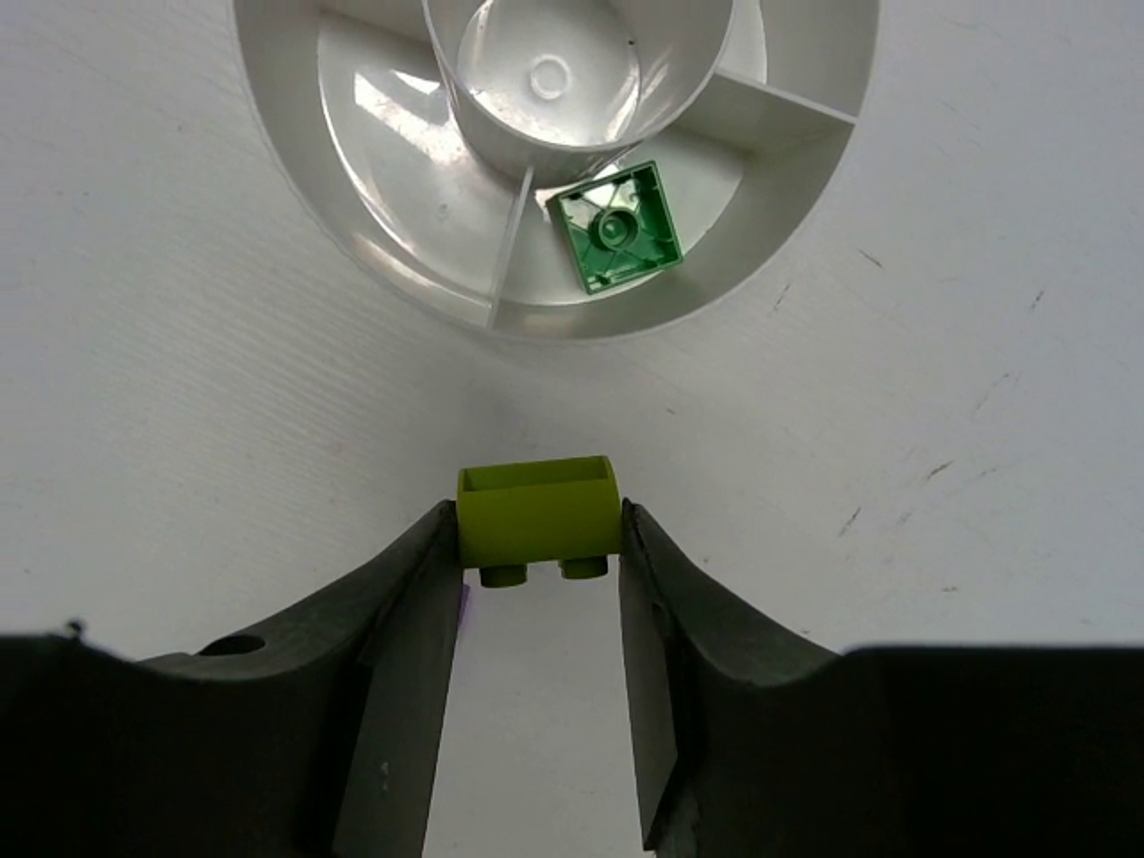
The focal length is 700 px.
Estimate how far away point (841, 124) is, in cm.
17.0
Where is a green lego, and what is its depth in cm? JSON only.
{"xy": [526, 513], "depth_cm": 13.8}
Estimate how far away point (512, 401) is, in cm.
27.5
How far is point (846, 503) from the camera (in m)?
0.303
